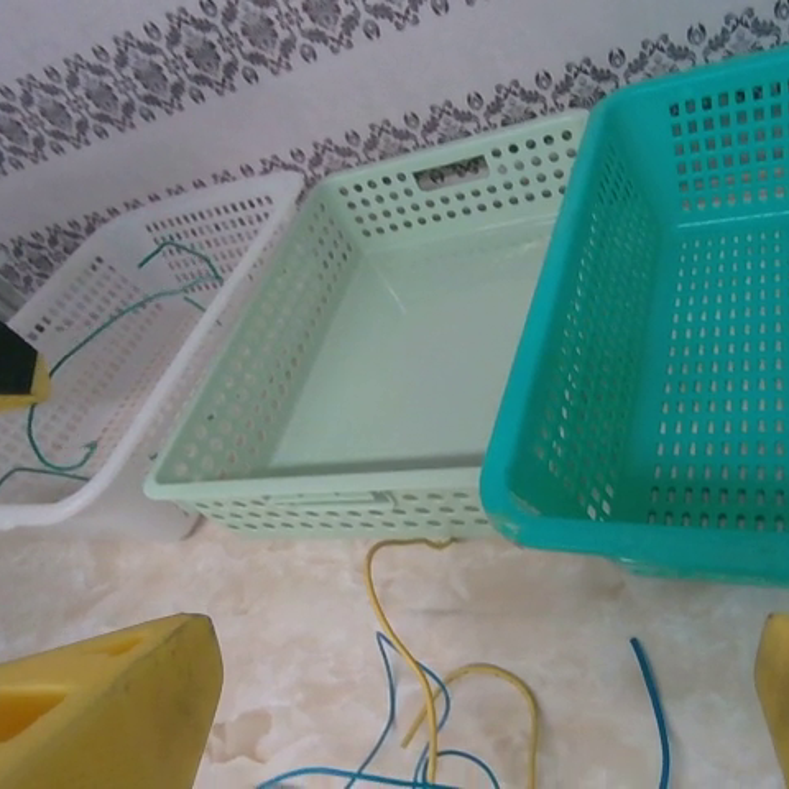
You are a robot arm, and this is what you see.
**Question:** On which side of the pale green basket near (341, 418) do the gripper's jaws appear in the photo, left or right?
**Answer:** Right

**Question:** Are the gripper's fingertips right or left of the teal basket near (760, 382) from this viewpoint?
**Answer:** Left

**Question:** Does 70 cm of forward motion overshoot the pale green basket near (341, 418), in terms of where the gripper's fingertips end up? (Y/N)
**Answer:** Y

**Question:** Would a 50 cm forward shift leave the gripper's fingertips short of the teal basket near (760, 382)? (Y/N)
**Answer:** N

